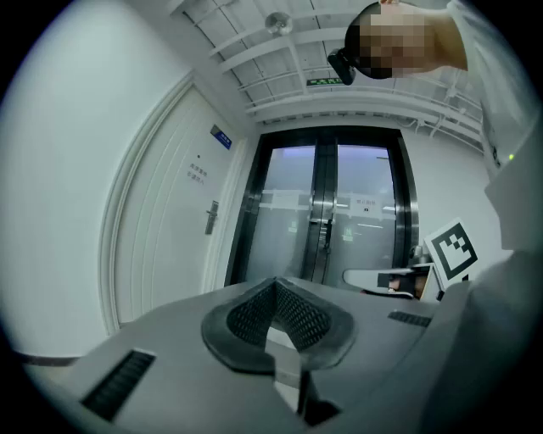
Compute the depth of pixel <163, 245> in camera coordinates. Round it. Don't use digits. Seventy-nine centimetres
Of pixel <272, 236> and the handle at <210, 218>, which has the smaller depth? The handle at <210, 218>
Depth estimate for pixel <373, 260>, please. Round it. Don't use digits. Ninety-seven centimetres
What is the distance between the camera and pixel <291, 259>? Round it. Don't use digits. One hundred twenty-eight centimetres
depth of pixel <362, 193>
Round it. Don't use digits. One hundred fifteen centimetres
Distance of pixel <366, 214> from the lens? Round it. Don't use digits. One hundred nine centimetres
